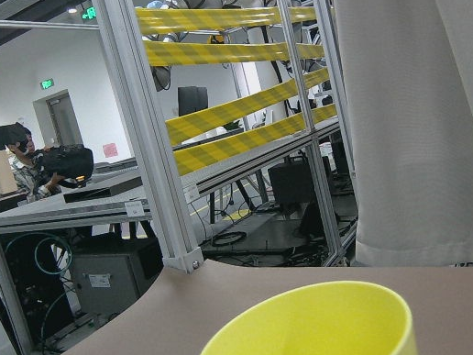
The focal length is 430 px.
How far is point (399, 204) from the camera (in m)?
0.961
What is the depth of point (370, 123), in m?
0.951
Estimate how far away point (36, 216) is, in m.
1.731
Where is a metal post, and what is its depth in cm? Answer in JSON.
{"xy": [128, 65], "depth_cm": 45.2}
